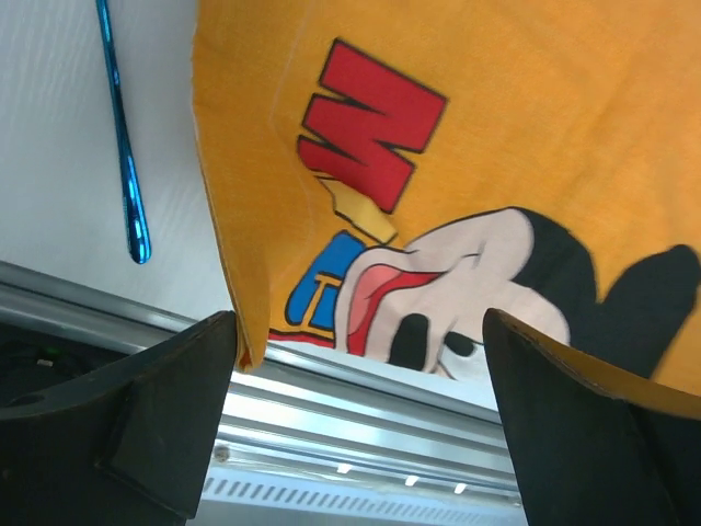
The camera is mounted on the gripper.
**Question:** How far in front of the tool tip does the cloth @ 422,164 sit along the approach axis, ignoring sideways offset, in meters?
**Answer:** 0.131 m.

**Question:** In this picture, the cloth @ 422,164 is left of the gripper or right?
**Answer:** Right.

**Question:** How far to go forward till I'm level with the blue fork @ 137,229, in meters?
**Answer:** 0.081 m.

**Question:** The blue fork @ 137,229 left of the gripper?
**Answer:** Yes.

